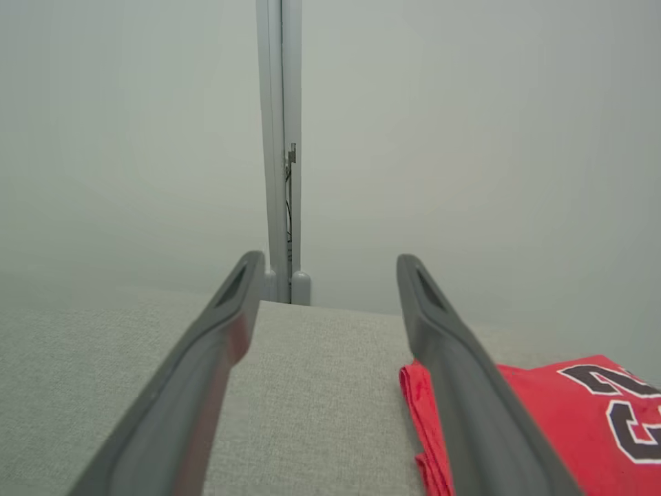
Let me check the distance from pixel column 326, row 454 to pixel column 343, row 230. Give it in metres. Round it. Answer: Measured in 3D, the distance from pixel column 326, row 454 to pixel column 343, row 230 is 0.44 m.
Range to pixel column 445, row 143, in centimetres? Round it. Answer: The distance from the camera to pixel column 445, row 143 is 53 cm.
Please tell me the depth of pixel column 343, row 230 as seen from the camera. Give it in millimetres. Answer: From the viewpoint of this photo, pixel column 343, row 230 is 633 mm away.
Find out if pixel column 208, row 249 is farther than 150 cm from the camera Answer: no
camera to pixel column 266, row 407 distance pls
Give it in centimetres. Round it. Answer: Pixel column 266, row 407 lies at roughly 27 cm from the camera.
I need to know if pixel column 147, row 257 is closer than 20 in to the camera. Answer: no
